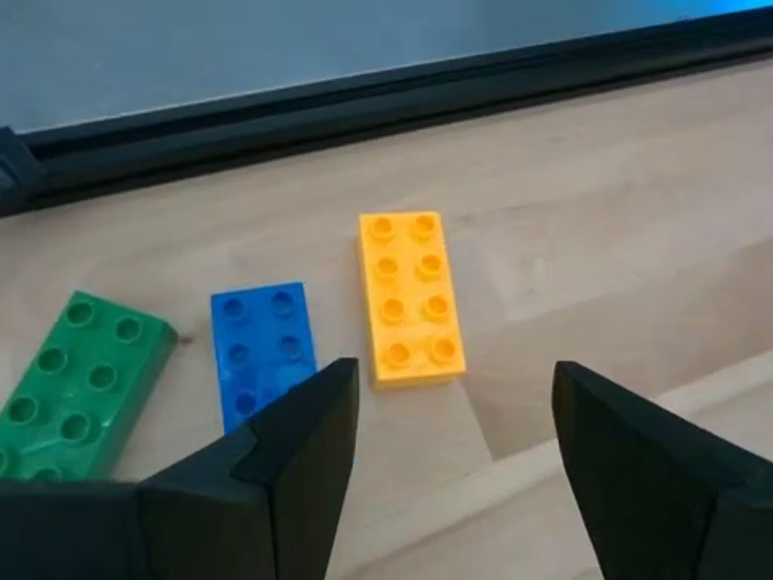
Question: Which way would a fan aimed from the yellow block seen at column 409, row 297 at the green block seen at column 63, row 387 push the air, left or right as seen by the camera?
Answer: left

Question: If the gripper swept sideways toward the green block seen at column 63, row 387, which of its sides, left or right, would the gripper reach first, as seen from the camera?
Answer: right

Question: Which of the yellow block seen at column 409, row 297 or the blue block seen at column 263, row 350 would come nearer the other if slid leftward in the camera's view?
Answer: the yellow block

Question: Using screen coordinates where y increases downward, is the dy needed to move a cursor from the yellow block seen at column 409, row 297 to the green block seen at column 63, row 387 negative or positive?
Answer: positive

